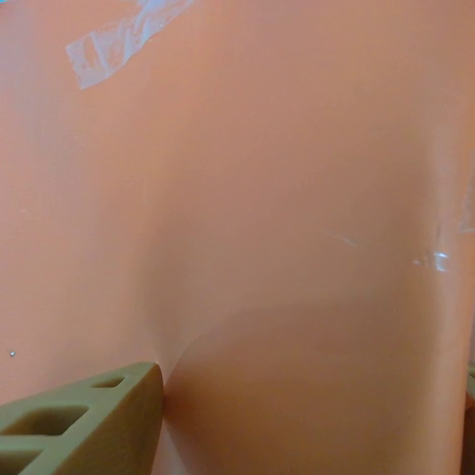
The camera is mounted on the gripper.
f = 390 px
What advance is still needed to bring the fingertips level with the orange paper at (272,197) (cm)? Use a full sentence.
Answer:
Depth-wise, along the approach, the orange paper at (272,197) lies in front of the fingers by 0.9 cm.
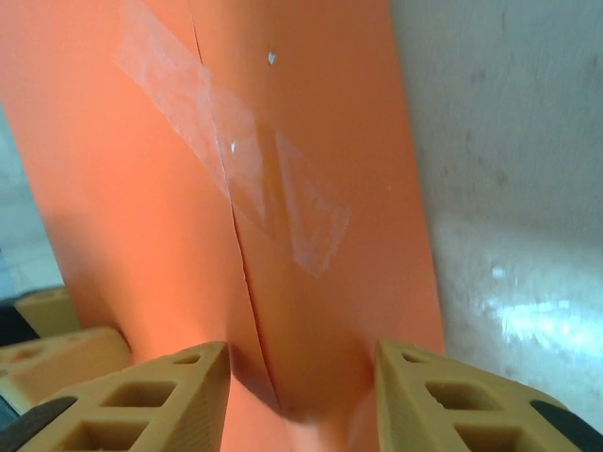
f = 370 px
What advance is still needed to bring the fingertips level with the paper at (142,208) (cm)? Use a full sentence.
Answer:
Depth-wise, along the approach, the paper at (142,208) lies in front of the fingers by 2.8 cm.
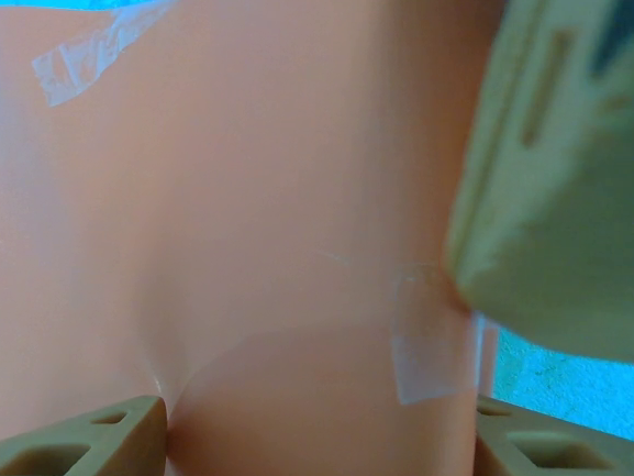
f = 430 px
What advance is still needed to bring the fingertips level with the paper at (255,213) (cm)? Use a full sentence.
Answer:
Depth-wise, along the approach, the paper at (255,213) lies in front of the fingers by 1.3 cm.
